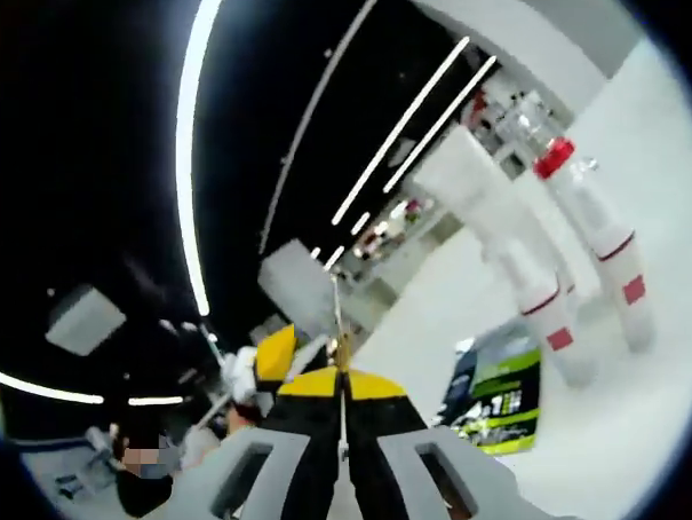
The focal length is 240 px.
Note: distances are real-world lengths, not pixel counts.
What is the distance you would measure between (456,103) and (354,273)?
148.98 inches

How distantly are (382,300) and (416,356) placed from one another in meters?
2.924

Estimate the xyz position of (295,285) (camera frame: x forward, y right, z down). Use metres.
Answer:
(4.120, -0.869, 0.443)

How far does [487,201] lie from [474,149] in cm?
3.9

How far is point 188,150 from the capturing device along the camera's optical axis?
59.48 inches

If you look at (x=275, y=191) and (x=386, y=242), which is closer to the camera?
(x=275, y=191)

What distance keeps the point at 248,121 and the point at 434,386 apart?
108.84 inches

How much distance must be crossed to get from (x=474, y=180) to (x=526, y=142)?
0.051 meters

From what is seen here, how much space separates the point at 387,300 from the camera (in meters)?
3.213

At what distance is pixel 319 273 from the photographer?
4335 millimetres

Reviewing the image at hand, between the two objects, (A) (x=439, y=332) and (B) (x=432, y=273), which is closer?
(A) (x=439, y=332)

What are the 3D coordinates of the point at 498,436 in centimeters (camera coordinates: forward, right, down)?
(11.6, 11.2, 13.0)

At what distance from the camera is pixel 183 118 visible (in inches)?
49.36

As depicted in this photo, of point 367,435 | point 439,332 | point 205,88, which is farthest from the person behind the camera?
point 205,88

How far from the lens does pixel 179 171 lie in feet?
5.267

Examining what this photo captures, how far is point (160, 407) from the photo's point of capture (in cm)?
279.7

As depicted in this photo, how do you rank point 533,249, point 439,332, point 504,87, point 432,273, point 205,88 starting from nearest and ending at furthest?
point 533,249 < point 439,332 < point 432,273 < point 205,88 < point 504,87

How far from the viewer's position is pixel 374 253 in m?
4.364

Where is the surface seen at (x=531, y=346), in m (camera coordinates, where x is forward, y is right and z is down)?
(0.162, 0.167, 0.077)

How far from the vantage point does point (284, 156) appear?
293.8 cm

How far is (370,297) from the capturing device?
10.818ft

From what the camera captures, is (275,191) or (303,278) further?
(303,278)

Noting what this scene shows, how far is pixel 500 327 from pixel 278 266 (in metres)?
4.274
